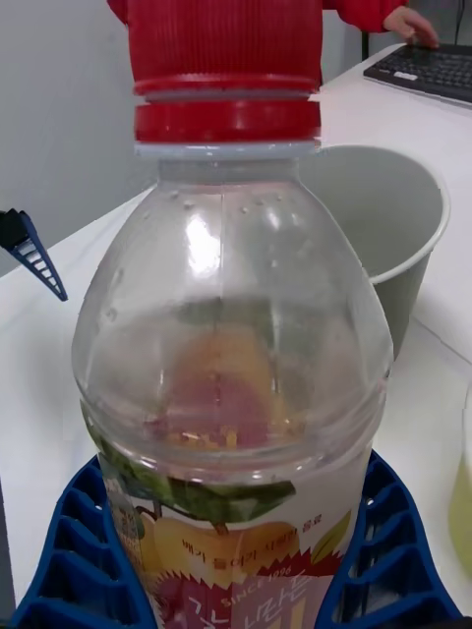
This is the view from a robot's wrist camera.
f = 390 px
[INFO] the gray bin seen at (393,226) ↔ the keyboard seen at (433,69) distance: 66.7 centimetres.
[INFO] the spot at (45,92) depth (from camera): 121.9 centimetres.
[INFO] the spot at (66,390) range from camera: 60.6 centimetres.
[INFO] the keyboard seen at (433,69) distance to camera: 84.6 centimetres.
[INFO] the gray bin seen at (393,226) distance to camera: 43.1 centimetres.
